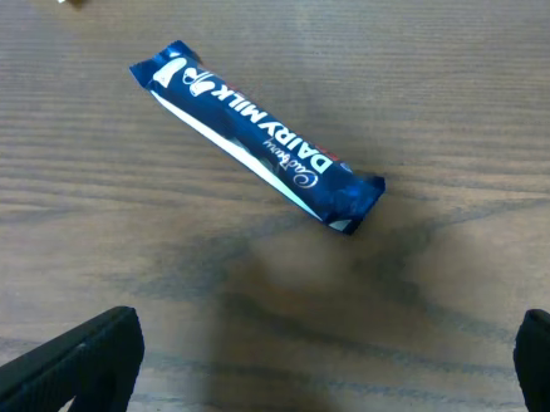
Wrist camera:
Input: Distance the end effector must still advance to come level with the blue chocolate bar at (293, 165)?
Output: roughly 108 millimetres
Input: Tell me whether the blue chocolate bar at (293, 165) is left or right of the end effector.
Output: left
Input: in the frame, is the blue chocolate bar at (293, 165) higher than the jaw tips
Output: yes
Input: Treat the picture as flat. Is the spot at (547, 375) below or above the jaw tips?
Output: below
